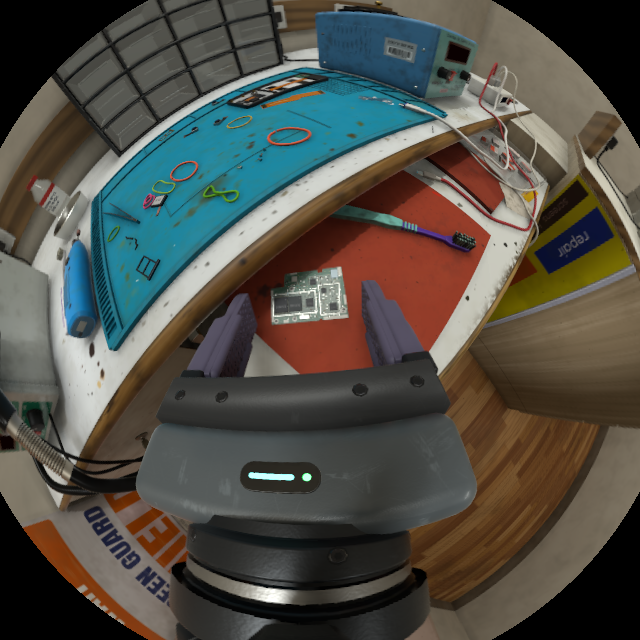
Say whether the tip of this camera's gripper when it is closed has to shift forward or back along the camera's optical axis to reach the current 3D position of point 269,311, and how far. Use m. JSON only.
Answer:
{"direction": "forward", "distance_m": 0.023}

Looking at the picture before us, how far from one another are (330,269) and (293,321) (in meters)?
0.053

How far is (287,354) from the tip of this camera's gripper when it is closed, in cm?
4.4

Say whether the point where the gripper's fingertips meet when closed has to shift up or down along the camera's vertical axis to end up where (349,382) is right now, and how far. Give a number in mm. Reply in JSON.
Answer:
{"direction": "down", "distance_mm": 30}

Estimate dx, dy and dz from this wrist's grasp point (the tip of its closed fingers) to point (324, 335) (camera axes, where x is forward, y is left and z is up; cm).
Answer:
(1.7, -1.3, -2.3)

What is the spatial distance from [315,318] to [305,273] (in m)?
0.040

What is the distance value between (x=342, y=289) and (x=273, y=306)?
0.189ft

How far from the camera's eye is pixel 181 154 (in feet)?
0.531

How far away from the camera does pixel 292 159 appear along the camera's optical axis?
0.142 m

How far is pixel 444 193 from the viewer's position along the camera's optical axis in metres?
0.196

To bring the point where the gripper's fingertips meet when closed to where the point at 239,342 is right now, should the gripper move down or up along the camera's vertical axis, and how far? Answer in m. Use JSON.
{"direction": "down", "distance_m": 0.025}

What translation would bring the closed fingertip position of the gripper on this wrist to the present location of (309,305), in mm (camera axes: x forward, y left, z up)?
(20, -1, 0)

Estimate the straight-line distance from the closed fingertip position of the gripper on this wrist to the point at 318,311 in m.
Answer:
0.022

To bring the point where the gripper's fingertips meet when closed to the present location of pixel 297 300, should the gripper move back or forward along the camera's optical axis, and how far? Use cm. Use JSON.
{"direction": "forward", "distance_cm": 2.2}

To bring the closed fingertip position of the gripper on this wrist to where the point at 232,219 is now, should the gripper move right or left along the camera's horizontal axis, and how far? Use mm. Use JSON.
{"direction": "left", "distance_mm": 50}

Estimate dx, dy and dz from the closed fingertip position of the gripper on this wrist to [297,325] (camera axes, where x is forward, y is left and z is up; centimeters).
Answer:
(2.0, 0.8, -1.6)

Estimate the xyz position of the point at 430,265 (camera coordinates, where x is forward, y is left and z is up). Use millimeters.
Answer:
(176, -100, 49)

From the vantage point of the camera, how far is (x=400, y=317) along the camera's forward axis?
104 millimetres

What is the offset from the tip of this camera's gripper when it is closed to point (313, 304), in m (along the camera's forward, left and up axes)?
(0.020, -0.005, 0.001)

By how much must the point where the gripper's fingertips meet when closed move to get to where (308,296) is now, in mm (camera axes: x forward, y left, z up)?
(23, -1, 8)
